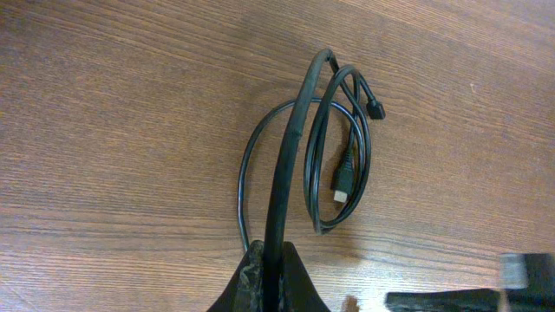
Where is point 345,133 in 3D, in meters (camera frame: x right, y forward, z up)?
(0.070, 0.293, 0.024)

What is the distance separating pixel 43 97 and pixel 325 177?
0.251 metres

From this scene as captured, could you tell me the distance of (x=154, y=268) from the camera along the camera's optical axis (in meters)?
0.236

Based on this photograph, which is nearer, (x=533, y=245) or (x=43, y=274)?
(x=43, y=274)

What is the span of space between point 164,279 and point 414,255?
258mm

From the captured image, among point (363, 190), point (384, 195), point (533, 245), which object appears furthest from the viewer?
point (533, 245)

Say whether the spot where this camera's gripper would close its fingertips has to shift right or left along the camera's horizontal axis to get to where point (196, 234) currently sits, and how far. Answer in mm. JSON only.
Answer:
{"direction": "left", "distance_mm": 71}

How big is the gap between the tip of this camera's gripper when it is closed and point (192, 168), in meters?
0.173

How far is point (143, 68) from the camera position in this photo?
0.794ft

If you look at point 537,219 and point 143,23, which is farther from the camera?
point 537,219

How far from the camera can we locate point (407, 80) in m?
0.319

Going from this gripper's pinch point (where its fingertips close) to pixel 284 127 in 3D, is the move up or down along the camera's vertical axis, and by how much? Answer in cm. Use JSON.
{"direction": "up", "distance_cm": 6.2}

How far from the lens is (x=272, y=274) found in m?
0.076

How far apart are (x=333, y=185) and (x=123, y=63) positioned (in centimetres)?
22.1

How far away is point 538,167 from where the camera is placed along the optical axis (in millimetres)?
370

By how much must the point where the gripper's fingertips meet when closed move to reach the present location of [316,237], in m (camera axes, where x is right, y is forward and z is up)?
(0.039, 0.183, -0.046)

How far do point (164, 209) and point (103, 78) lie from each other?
0.396ft

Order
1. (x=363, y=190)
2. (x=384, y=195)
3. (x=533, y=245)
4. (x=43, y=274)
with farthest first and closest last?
(x=533, y=245)
(x=384, y=195)
(x=363, y=190)
(x=43, y=274)

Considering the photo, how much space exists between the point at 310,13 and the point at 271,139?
0.139m

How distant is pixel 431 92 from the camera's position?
0.327 m

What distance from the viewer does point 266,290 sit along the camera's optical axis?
0.074 m

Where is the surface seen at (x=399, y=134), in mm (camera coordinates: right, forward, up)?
(135, 312, 24)

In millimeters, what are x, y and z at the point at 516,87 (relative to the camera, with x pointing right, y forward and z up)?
(314, 367, 91)

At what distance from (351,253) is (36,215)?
0.909 feet

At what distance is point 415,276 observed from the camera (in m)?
0.309

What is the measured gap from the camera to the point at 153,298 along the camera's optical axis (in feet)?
0.771

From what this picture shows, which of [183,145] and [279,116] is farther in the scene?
[279,116]
